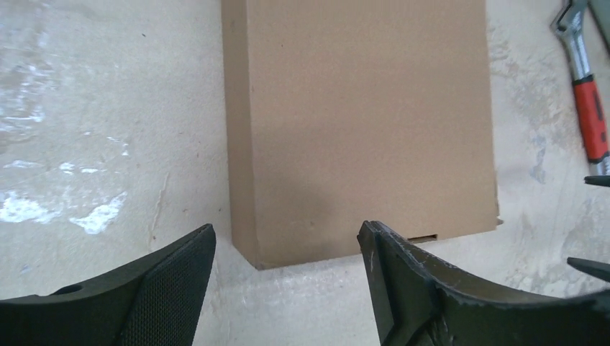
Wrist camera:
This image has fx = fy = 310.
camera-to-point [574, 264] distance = 19.8 cm
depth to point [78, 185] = 17.4 cm
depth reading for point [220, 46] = 20.9 cm
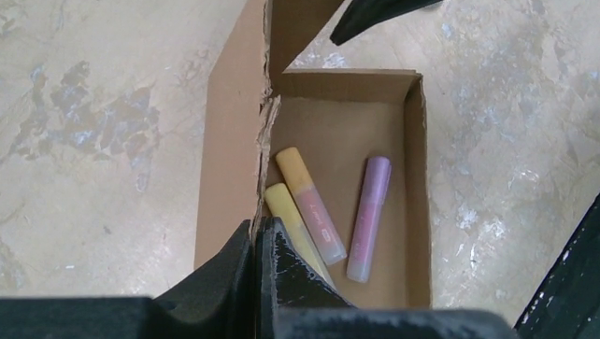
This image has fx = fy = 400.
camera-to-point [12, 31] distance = 45.9 cm
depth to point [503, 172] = 39.8 cm
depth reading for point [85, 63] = 44.5 cm
